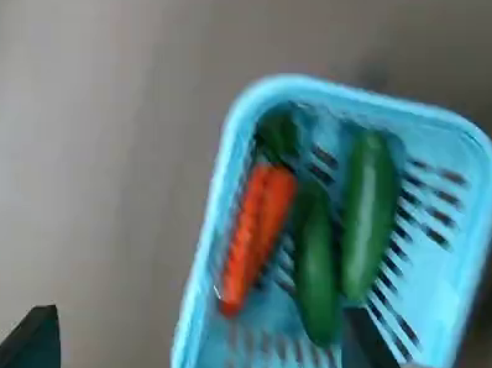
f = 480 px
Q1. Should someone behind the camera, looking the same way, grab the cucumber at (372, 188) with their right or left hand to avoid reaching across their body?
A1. right

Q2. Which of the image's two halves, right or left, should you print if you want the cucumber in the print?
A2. right

